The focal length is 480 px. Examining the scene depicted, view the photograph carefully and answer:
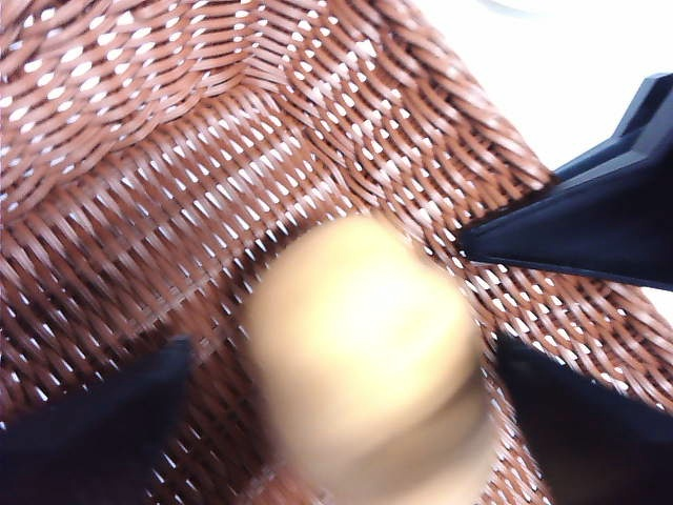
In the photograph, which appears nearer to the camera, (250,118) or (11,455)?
(11,455)

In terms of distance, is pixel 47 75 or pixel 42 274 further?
pixel 42 274

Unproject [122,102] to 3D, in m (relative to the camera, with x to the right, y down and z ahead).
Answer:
(-0.073, -0.050, 0.158)

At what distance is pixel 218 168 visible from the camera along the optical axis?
19.0cm

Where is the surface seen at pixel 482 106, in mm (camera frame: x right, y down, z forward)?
(46, -49, 159)

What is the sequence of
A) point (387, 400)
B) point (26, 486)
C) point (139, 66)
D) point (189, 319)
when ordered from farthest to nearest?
point (189, 319) > point (139, 66) > point (387, 400) > point (26, 486)

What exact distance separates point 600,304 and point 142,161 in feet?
0.57

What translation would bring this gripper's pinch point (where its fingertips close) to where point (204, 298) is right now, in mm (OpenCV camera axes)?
(-52, -10, 45)

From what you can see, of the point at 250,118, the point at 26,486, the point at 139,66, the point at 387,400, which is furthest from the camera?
the point at 250,118

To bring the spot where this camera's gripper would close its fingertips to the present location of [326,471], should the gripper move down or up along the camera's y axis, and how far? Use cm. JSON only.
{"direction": "down", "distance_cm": 2.8}

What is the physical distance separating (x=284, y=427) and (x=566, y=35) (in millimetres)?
372

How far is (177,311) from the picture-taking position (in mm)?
174

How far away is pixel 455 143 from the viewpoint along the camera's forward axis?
0.17m

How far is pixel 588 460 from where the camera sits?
89 mm

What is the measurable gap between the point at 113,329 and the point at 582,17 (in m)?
0.40

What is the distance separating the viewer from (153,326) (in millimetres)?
171

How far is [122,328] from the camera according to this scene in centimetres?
16.7

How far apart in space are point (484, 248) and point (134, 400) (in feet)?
0.40

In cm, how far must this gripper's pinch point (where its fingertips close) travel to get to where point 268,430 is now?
3.4

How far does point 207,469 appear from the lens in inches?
6.59

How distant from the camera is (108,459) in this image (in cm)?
9.0

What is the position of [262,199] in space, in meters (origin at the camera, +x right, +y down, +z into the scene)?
(-0.033, -0.022, 0.192)

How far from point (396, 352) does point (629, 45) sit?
38.6cm

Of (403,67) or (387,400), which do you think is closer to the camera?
(387,400)

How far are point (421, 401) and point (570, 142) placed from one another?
0.928 ft

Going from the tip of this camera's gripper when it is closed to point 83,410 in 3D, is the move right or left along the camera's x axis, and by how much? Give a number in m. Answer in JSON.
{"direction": "left", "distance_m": 0.048}

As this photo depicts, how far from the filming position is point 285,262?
137 mm
